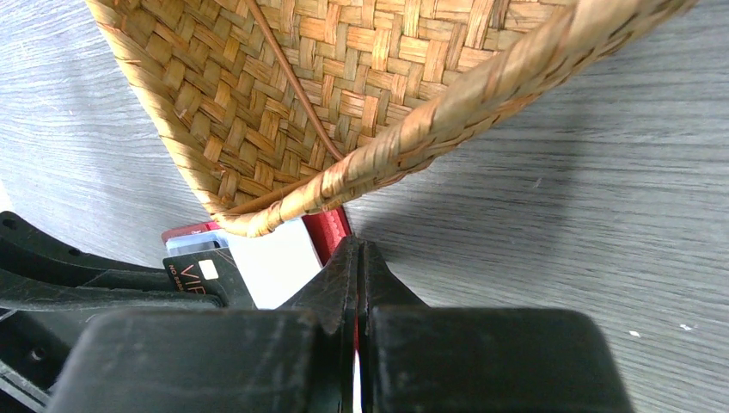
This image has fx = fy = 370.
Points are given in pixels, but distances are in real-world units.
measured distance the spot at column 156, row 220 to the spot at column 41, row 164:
8 in
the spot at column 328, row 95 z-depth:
5 in
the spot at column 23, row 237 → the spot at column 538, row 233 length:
9 in
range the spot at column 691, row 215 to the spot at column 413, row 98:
3 in
